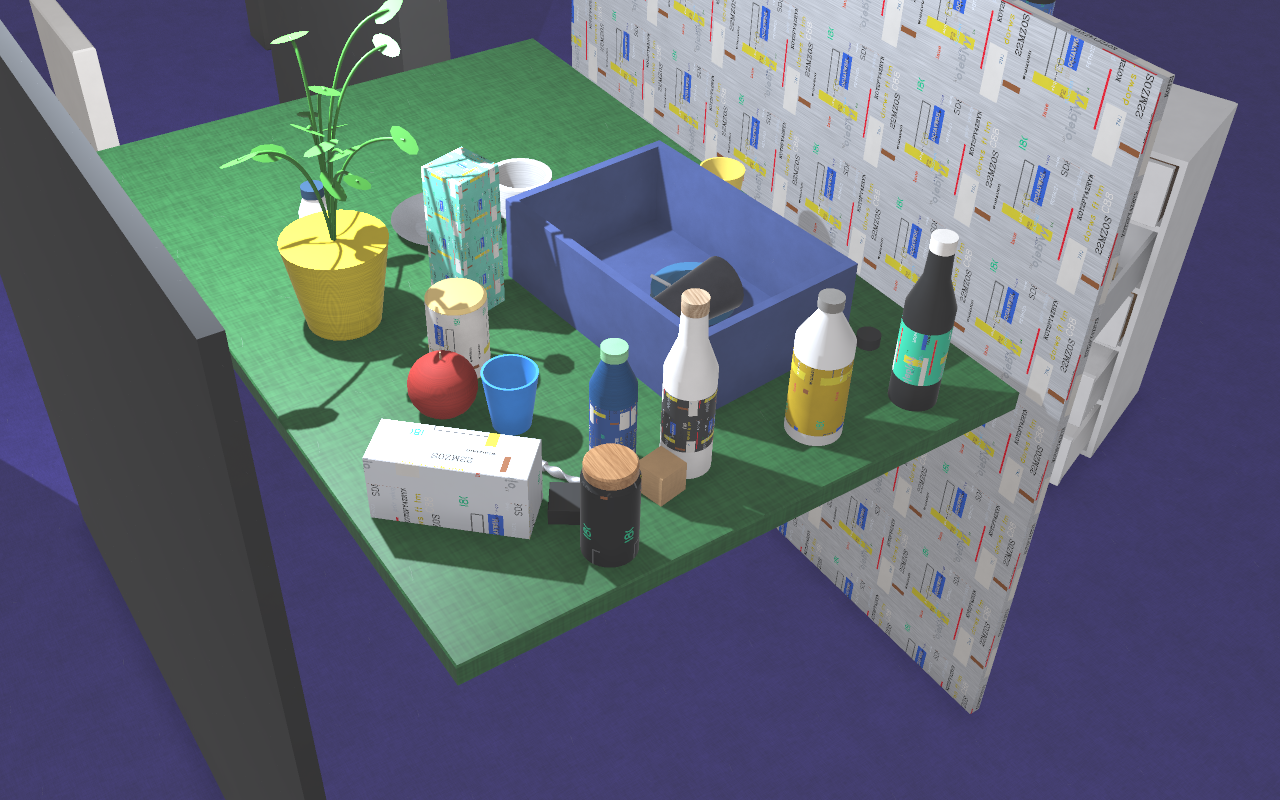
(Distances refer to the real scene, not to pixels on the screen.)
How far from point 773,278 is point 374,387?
537 mm

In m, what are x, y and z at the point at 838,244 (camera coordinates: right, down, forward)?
(0.296, -0.232, 1.983)

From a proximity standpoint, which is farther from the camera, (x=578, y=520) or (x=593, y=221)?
(x=593, y=221)

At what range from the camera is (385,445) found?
1.402 m

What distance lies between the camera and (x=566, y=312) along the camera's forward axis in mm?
1715

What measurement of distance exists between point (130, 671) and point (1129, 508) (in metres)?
1.787

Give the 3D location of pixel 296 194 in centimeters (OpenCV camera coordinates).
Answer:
(-50.1, -30.0, 194.4)

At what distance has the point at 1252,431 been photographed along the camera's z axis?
2.674 meters

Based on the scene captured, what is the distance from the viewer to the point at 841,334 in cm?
146.6

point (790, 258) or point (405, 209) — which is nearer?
point (790, 258)

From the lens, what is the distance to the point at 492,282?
1718 mm

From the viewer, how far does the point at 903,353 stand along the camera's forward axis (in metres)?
1.565

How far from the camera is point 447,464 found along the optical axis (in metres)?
1.383

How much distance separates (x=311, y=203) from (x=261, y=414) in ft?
3.280

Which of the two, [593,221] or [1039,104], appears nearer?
[1039,104]

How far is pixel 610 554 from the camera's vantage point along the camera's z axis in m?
1.376

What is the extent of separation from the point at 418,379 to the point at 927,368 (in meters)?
0.592
